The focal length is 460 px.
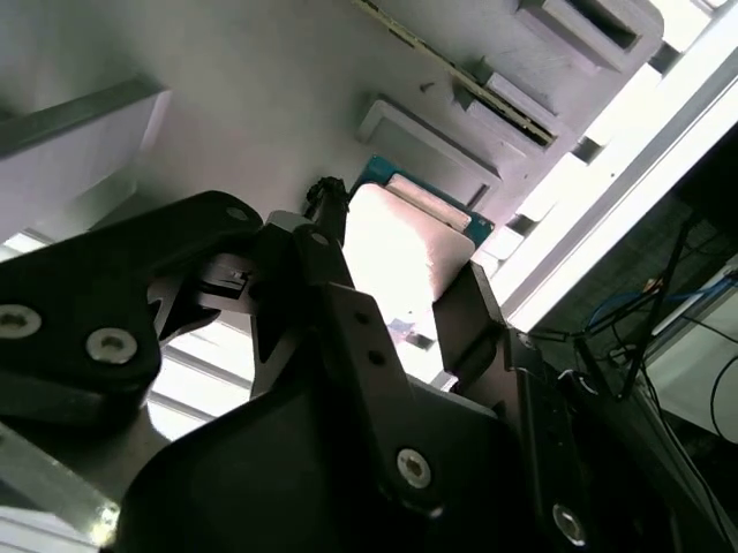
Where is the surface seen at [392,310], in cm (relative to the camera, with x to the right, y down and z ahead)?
(0.9, 1.3, 15.9)

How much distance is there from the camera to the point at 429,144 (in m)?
0.17

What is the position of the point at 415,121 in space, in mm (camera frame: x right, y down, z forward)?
(17, -55, 166)

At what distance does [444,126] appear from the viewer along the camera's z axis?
6.89 inches

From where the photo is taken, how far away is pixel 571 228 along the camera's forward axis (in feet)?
0.67

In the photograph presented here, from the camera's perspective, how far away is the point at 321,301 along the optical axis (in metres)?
0.09

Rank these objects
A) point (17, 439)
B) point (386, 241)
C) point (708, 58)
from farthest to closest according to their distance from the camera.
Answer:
point (708, 58), point (386, 241), point (17, 439)

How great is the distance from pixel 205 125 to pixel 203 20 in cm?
3.7

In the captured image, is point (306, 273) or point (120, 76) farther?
point (120, 76)

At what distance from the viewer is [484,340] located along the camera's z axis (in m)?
0.13

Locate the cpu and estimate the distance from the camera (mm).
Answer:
(407, 243), 145 mm

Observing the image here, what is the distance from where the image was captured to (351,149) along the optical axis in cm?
18.2

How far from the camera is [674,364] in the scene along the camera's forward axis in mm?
1150

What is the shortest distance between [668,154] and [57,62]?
9.49 inches

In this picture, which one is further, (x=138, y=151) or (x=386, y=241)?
(x=138, y=151)

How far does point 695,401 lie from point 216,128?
1.47 metres

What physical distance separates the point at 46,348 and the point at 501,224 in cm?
17.1

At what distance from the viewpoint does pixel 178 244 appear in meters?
0.09
